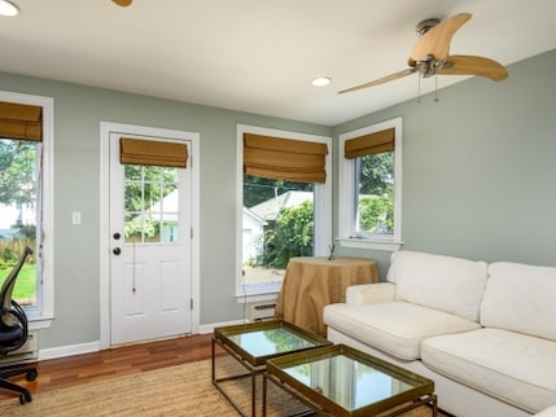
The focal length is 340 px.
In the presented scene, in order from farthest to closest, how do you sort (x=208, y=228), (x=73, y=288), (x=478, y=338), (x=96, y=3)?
1. (x=208, y=228)
2. (x=73, y=288)
3. (x=478, y=338)
4. (x=96, y=3)

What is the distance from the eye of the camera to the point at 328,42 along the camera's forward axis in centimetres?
240

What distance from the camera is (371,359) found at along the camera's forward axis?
6.52ft

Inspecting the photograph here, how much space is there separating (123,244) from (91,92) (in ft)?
4.59

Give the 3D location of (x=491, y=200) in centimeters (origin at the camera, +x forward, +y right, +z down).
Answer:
(300, 167, -5)

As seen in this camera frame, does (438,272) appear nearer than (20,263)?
No

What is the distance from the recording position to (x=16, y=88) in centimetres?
250

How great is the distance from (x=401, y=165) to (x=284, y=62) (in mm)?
1694

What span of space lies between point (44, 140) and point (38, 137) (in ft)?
0.22

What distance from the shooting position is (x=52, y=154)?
2629mm

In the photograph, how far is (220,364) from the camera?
2.65 meters

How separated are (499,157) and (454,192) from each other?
43 cm

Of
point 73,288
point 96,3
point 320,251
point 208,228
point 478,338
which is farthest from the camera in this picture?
point 320,251

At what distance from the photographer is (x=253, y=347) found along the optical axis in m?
2.16

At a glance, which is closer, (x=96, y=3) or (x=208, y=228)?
(x=96, y=3)

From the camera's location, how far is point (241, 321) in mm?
3641

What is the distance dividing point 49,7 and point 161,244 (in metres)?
2.06

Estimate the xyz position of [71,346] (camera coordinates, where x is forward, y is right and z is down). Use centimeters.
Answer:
(265, -181, 121)

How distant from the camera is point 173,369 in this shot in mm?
2490

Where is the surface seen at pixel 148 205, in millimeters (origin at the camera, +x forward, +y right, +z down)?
(3153, -1289, -30)

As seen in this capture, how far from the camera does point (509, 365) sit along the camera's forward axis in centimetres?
183

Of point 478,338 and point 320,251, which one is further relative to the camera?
point 320,251

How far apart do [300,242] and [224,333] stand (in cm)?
211
